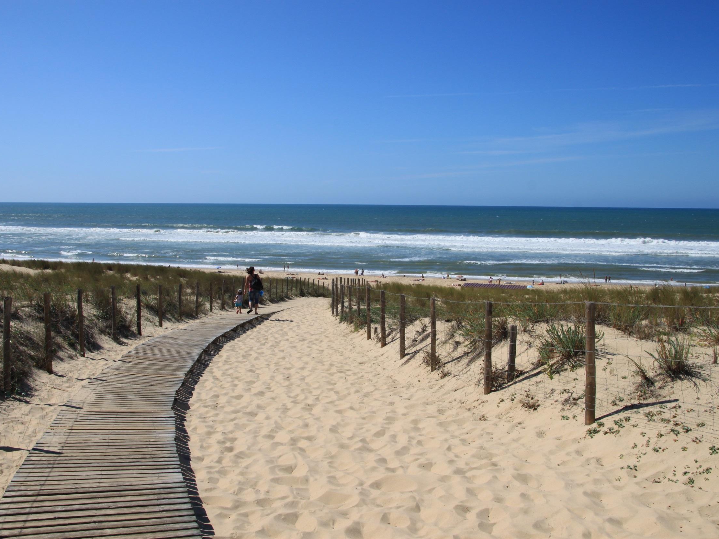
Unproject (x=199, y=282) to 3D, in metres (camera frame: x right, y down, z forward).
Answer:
(-5.64, 0.45, 18.09)

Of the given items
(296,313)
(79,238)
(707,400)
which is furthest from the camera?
(79,238)

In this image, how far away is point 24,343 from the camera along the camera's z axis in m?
7.79

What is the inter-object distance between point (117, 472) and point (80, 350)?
195 inches

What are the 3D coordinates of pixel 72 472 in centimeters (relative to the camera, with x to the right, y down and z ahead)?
(-255, 181, 453)

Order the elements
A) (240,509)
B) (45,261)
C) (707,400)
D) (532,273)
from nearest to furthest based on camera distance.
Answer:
(240,509)
(707,400)
(45,261)
(532,273)

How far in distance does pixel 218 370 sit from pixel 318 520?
18.3 ft

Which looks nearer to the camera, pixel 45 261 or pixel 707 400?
pixel 707 400

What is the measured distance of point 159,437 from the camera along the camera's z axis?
5.55 meters

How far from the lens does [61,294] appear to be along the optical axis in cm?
1018

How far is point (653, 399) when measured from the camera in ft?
18.8

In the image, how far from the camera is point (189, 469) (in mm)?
5026

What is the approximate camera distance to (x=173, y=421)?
6.11m

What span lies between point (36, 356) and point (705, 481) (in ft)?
27.6

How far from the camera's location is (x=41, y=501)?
158 inches

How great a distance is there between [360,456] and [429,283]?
78.9 feet

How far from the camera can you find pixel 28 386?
673cm

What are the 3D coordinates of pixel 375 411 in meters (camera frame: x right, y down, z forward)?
(0.22, 2.00, 7.28)

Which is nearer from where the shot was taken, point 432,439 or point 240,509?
point 240,509

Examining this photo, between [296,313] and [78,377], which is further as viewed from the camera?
[296,313]

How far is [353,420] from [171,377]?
3069 mm

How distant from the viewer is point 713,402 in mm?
5386

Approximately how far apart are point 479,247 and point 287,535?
54105 millimetres
